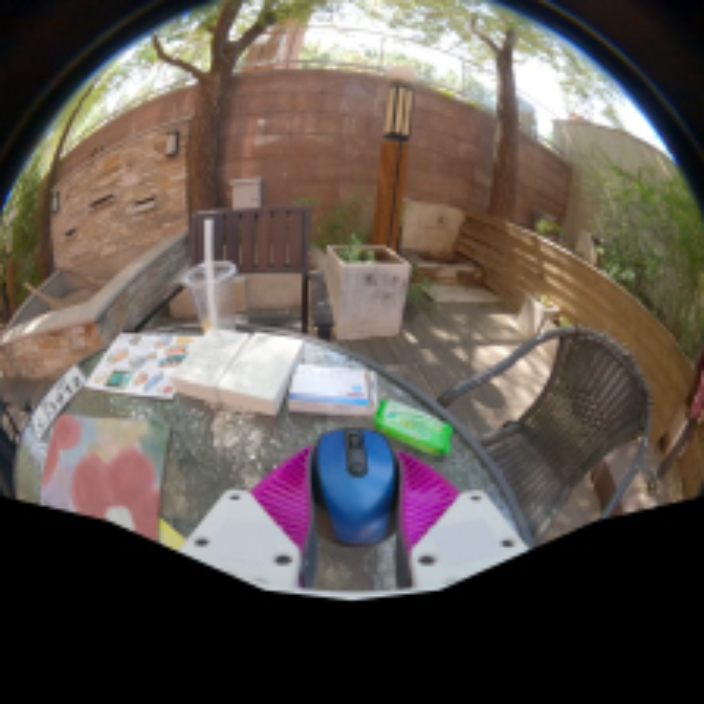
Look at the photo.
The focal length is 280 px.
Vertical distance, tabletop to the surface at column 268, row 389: 2.5 centimetres
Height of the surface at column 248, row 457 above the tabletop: 0.0 centimetres
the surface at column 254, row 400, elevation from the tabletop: 1.8 centimetres
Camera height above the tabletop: 25.2 centimetres
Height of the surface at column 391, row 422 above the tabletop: 1.7 centimetres
